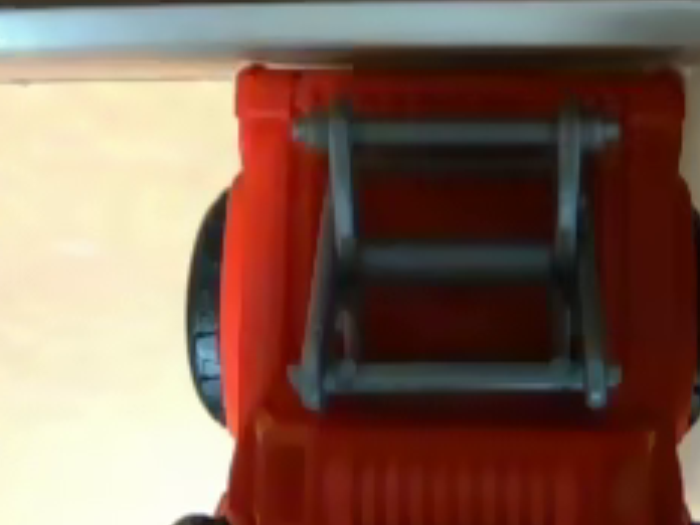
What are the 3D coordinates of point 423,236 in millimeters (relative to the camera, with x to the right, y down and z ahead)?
(7, -2, 87)

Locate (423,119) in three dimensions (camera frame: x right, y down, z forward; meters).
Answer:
(0.007, -0.013, 0.088)

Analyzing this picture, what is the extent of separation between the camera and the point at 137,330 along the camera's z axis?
182mm

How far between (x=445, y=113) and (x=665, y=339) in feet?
0.093

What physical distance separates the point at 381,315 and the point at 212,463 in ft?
0.342

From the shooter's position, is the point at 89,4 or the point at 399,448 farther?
the point at 89,4

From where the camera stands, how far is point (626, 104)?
8.7 cm

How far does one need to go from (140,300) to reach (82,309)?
0.037 ft

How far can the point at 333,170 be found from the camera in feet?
0.283

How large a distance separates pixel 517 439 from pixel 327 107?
0.111 feet

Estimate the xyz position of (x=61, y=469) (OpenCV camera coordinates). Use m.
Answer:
(-0.054, 0.039, 0.190)

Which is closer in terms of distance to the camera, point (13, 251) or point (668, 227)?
point (668, 227)

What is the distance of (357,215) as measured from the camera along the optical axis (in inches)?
3.44

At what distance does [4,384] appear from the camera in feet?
0.622

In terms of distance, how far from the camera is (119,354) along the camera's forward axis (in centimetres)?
18.4

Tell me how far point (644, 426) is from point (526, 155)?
0.026 m

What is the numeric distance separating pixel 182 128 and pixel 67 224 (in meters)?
0.028

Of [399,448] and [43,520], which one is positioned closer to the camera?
[399,448]

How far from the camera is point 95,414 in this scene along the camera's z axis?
187mm

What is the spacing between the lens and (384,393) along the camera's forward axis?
0.085m

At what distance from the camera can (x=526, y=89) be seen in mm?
88
